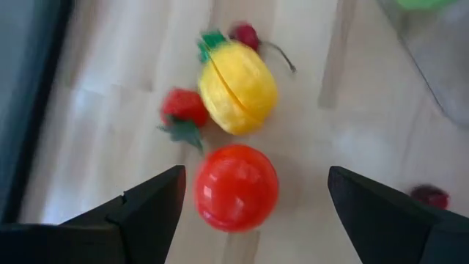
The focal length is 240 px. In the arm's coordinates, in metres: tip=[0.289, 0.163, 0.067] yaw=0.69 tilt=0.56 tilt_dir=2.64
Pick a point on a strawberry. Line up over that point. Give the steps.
Strawberry: pixel (183, 108)
Where the gripper would land: (264, 175)
Error right in the image ≈ -0.055 m
Error up in the image ≈ 0.044 m
Image right, in the arm's axes = (cos(yaw), sin(yaw)) = (cos(0.69), sin(0.69)) = (0.771, 0.637)
Image up, in the arm's axes = (-sin(yaw), cos(yaw)) = (-0.637, 0.771)
Move = error right × image right + error up × image up = -0.055 × (0.771, 0.637) + 0.044 × (-0.637, 0.771) = (-0.070, -0.001) m
Goal = tip + move = (0.289, 0.163) + (-0.070, -0.001) = (0.219, 0.162) m
Length of the move = √((-0.070)² + (-0.001)²) = 0.070 m
Lined up already (within 0.02 m)? 0.070 ≥ 0.02, so no
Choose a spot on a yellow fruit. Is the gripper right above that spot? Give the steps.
Yellow fruit: pixel (238, 86)
Where the gripper would land: (264, 175)
Error right in the image ≈ -0.013 m
Error up in the image ≈ 0.050 m
Image right, in the arm's axes = (cos(yaw), sin(yaw)) = (cos(0.69), sin(0.69)) = (0.771, 0.637)
Image up, in the arm's axes = (-sin(yaw), cos(yaw)) = (-0.637, 0.771)
Move = error right × image right + error up × image up = -0.013 × (0.771, 0.637) + 0.050 × (-0.637, 0.771) = (-0.042, 0.030) m
Goal = tip + move = (0.289, 0.163) + (-0.042, 0.030) = (0.247, 0.193) m
Length of the move = √((-0.042)² + 0.030²) = 0.052 m
Lined up (within 0.02 m)? 0.052 ≥ 0.02, so no
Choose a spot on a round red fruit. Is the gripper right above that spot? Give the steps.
Round red fruit: pixel (236, 188)
Where the gripper would land: (264, 175)
Error right in the image ≈ -0.015 m
Error up in the image ≈ -0.007 m
Image right, in the arm's axes = (cos(yaw), sin(yaw)) = (cos(0.69), sin(0.69)) = (0.771, 0.637)
Image up, in the arm's axes = (-sin(yaw), cos(yaw)) = (-0.637, 0.771)
Move = error right × image right + error up × image up = -0.015 × (0.771, 0.637) + (-0.007) × (-0.637, 0.771) = (-0.007, -0.015) m
Goal = tip + move = (0.289, 0.163) + (-0.007, -0.015) = (0.282, 0.148) m
Length of the move = √((-0.007)² + (-0.015)²) = 0.017 m
Lined up (within 0.02 m)? 0.017 < 0.02, so yes
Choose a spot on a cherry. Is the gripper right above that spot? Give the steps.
Cherry: pixel (245, 34)
Where the gripper would land: (264, 175)
Error right in the image ≈ -0.014 m
Error up in the image ≈ 0.101 m
Image right, in the arm's axes = (cos(yaw), sin(yaw)) = (cos(0.69), sin(0.69)) = (0.771, 0.637)
Image up, in the arm's axes = (-sin(yaw), cos(yaw)) = (-0.637, 0.771)
Move = error right × image right + error up × image up = -0.014 × (0.771, 0.637) + 0.101 × (-0.637, 0.771) = (-0.075, 0.069) m
Goal = tip + move = (0.289, 0.163) + (-0.075, 0.069) = (0.214, 0.232) m
Length of the move = √((-0.075)² + 0.069²) = 0.102 m
Lined up (within 0.02 m)? 0.102 ≥ 0.02, so no
